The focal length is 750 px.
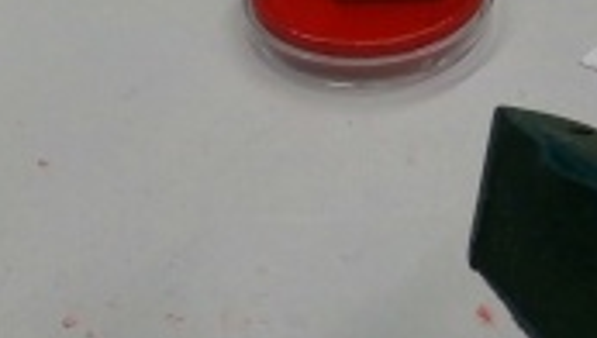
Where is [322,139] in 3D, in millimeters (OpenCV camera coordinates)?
(6, -9, 229)

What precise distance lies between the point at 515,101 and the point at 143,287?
12.2 cm

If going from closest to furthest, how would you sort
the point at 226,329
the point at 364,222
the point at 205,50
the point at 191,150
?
the point at 226,329 → the point at 364,222 → the point at 191,150 → the point at 205,50

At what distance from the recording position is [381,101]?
23.9cm

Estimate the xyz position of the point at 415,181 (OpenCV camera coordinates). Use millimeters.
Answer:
(31, 4, 216)

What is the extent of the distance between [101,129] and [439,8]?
113 millimetres

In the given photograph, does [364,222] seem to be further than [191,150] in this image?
No

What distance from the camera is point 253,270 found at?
0.198 meters

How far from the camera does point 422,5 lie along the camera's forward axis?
24.7cm

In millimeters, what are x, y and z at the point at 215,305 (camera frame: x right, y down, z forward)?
(-22, 35, 192)

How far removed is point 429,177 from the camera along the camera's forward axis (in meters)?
0.217

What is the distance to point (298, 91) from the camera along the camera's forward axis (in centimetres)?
24.5

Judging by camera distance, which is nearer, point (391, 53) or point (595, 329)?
point (595, 329)

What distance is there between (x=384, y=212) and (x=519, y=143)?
108 millimetres

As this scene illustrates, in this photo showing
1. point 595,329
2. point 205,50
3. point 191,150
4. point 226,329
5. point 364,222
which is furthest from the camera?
point 205,50

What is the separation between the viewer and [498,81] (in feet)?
0.791

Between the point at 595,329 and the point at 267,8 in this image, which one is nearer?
the point at 595,329

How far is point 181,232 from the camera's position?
20.8 centimetres

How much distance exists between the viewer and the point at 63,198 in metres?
0.219

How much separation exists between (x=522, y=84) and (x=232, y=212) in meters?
0.096

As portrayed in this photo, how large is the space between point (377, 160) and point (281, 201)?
31 mm

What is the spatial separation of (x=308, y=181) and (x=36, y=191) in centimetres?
8.3

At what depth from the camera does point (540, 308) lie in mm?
100
